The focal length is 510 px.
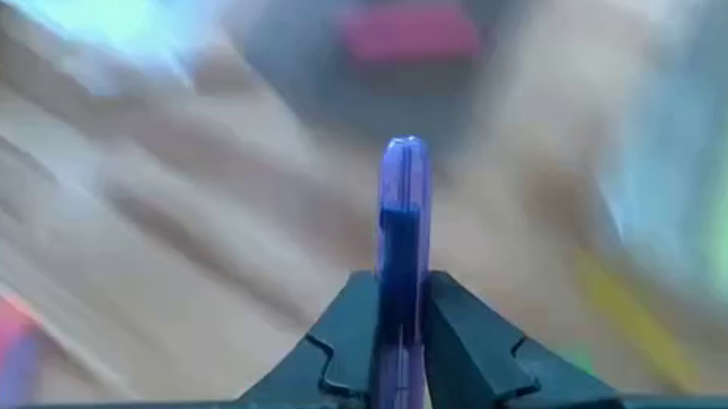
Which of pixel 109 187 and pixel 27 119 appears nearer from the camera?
pixel 109 187

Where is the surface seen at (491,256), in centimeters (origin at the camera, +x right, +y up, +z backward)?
(7.6, -3.1, -30.8)

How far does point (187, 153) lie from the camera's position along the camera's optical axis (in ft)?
1.165

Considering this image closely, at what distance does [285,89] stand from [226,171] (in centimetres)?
7.1

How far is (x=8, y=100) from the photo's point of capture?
389mm

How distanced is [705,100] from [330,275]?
10.02 inches

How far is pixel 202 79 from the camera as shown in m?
0.373

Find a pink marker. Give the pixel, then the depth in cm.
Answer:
(409,30), 36.1 cm

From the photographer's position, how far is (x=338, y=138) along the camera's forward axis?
343mm

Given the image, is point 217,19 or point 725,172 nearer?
point 725,172

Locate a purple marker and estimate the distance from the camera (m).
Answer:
(401,212), 0.101 m

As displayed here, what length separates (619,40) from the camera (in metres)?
0.339

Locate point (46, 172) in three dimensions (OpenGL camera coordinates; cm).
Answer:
(-23.0, 2.3, -36.5)

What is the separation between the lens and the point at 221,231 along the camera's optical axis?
13.16 inches

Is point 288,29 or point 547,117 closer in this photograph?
point 547,117

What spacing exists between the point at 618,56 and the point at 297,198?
9.04 inches

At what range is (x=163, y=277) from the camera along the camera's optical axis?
0.329 meters

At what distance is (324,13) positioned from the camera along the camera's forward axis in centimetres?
37.3

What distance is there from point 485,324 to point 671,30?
343mm
